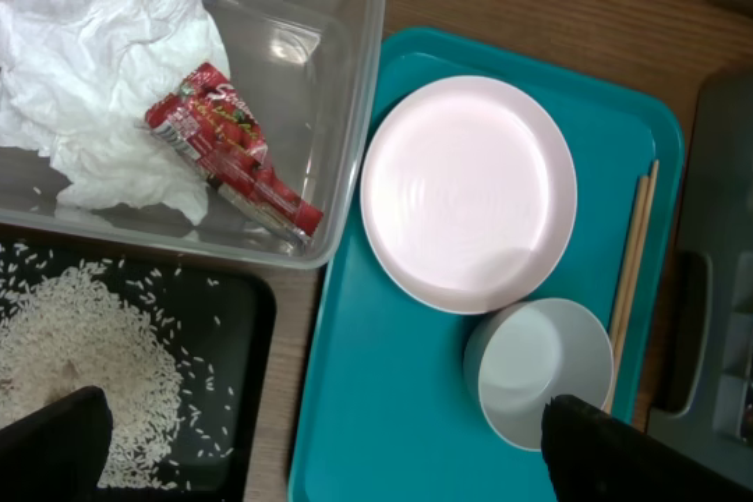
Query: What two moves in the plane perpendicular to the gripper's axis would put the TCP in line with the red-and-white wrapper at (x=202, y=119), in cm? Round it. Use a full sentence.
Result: To line the gripper up with the red-and-white wrapper at (x=202, y=119) in its own frame, it should move 8cm left and 2cm up.
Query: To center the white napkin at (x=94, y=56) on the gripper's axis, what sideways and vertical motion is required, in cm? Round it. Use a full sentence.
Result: To line the gripper up with the white napkin at (x=94, y=56) in its own frame, it should move 15cm left and 6cm up.
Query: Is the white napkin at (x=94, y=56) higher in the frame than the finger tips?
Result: Yes.
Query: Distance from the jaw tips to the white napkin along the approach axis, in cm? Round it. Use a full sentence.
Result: The along-axis distance from the fingertips to the white napkin works out to 24cm.
